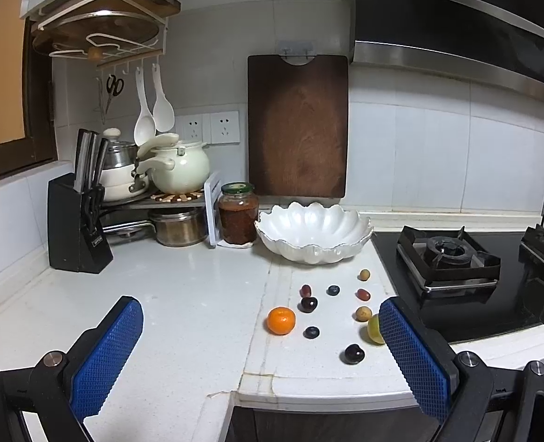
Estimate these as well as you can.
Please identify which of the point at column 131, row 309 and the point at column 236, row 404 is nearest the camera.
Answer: the point at column 131, row 309
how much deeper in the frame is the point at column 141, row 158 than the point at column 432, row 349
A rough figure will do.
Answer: 0.60 m
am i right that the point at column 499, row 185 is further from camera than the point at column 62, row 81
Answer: yep
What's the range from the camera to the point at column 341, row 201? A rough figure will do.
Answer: 0.82 m
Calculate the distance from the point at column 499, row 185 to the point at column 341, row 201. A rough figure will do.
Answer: 0.57 m
